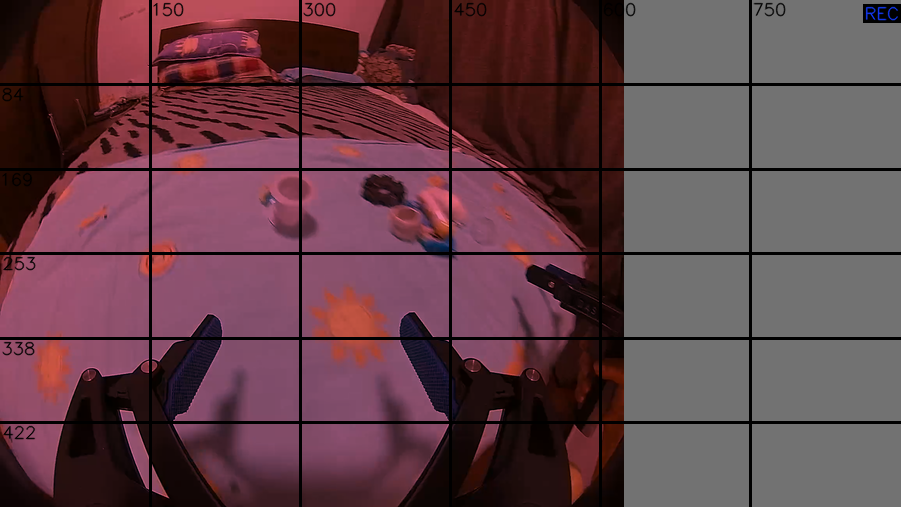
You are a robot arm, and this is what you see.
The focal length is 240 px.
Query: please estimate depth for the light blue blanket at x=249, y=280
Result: Close to 20.2 centimetres.
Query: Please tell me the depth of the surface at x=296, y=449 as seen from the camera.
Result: It's 11.2 centimetres away.
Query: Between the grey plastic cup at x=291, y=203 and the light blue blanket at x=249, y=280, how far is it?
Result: Looks like 8.3 centimetres.
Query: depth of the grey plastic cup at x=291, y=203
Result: I'd estimate 22.9 centimetres.
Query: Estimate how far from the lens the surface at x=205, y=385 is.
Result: About 13.3 centimetres.
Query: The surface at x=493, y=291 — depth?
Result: The surface at x=493, y=291 sits about 21.2 centimetres away.
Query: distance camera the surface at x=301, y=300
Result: The depth is 19.4 centimetres.
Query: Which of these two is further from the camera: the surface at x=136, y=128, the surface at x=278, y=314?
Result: The surface at x=136, y=128 is the farther one.
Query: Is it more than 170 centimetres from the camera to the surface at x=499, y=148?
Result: No
